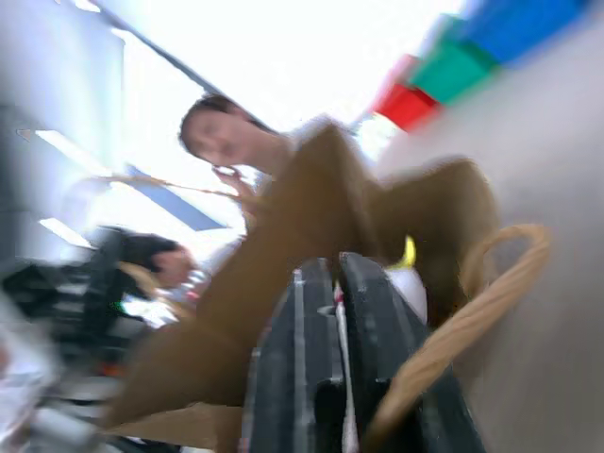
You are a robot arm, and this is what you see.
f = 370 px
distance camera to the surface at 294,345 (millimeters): 61
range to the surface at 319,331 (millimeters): 62
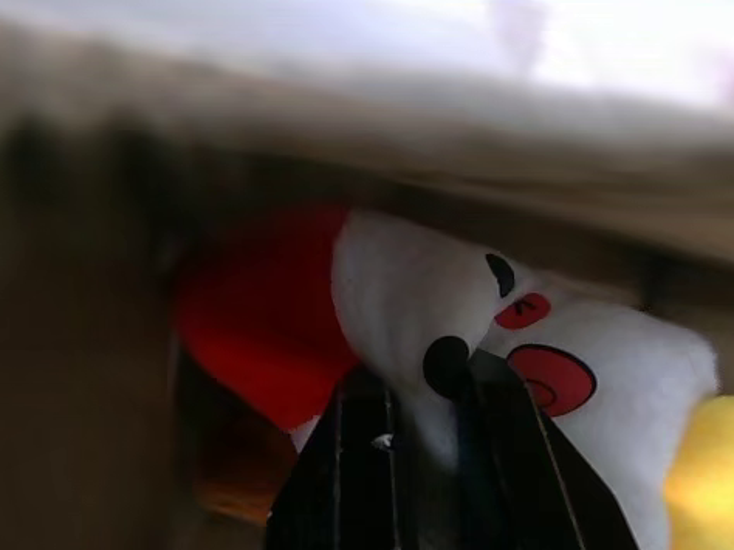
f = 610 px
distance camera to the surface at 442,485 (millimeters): 78
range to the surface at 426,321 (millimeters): 90
